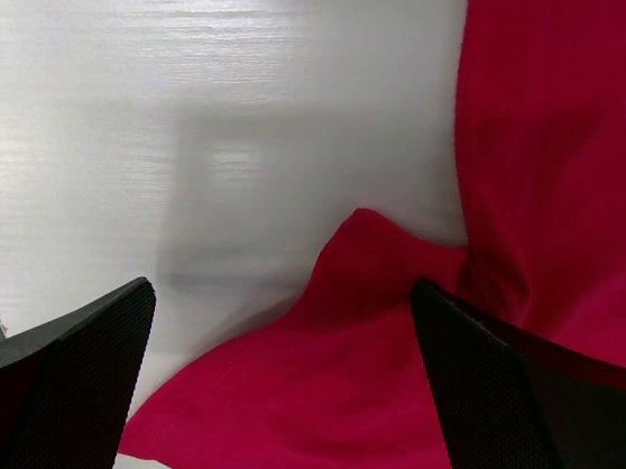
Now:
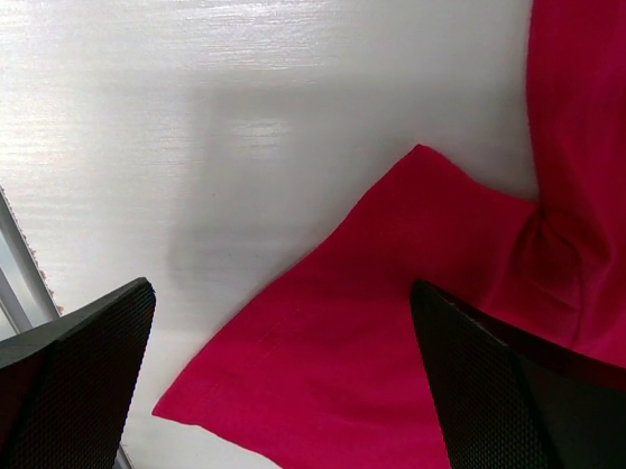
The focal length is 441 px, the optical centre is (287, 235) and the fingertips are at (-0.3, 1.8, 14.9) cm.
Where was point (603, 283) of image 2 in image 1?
[525, 318]
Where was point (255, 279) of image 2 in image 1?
[222, 316]
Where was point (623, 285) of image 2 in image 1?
[542, 319]
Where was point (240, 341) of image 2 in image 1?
[204, 375]
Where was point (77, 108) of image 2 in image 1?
[43, 130]
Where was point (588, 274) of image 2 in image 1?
[512, 310]
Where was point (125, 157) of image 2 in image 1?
[94, 182]
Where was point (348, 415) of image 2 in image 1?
[304, 448]
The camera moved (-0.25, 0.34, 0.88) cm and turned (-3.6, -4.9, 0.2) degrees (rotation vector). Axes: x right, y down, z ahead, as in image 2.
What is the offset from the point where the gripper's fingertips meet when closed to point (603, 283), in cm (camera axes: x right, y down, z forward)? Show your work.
Same point in image 1: (525, 318)
Lens distortion: small
With the camera's turn undone = (525, 318) rotated by (3.6, 4.9, -0.2) degrees = (574, 292)
Shift in x = 574 - 603 = -29 px
Pixels from centre = 574 - 287 = 287 px
Depth = (focal length * move right - pixels from centre * move ahead) / shift = (441 * (-0.25) - 287 * 0.88) / (-29) = (-110.25 - 252.56) / (-29) = -362.81 / (-29) = 12.5 cm
Right of the camera = (x - centre x) * depth / focal length = (603 - 287) * 12.5 / 441 = 9.0 cm
Down from the camera = (y - centre y) * depth / focal length = (283 - 235) * 12.5 / 441 = 1.4 cm
From the fingertips = (right, down, depth) - fingertips = (9.0, 1.4, 12.5) - (-0.3, 1.8, 14.9) = (9.3, -0.4, -2.4) cm
Between the fingers? no
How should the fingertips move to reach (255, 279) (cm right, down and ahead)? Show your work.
Same point in image 1: (222, 316)
Lens distortion: small
With the camera's turn undone = (222, 316) rotated by (3.6, 4.9, -0.2) degrees = (261, 287)
Shift in y = 287 - 279 = 8 px, too small to triangulate
Depth ~ 15.9 cm
Right of the camera = (x - centre x) * depth / focal length = (255 - 287) * 15.9 / 441 = -1.2 cm
Down from the camera = (y - centre y) * depth / focal length = (279 - 235) * 15.9 / 441 = 1.6 cm
From the fingertips = (right, down, depth) - fingertips = (-1.2, 1.6, 15.9) - (-0.3, 1.8, 14.9) = (-0.9, -0.2, 1.0) cm
Between the fingers? maybe
